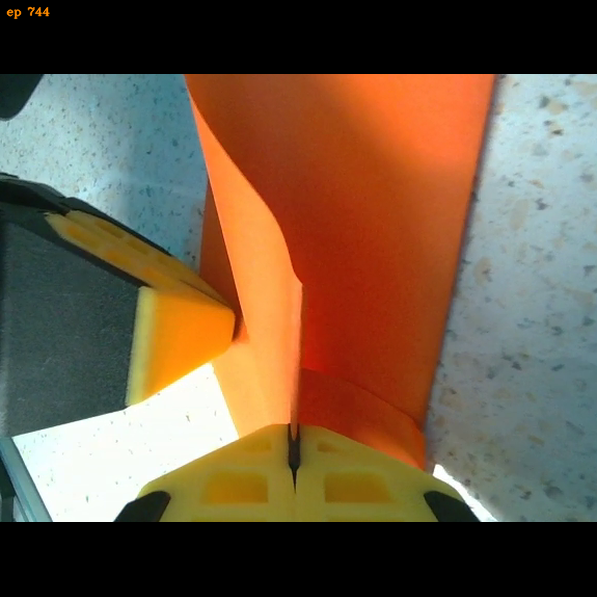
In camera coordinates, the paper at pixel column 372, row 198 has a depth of 10.5 centimeters.
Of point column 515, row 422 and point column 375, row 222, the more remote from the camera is point column 375, row 222.
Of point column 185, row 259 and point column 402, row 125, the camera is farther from point column 185, row 259.
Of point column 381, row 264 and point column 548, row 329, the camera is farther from point column 381, row 264.
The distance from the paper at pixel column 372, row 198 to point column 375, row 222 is 0.6 centimeters.
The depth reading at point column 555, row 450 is 8.0 centimeters.
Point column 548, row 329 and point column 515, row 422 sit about 2.1 centimeters from each other.
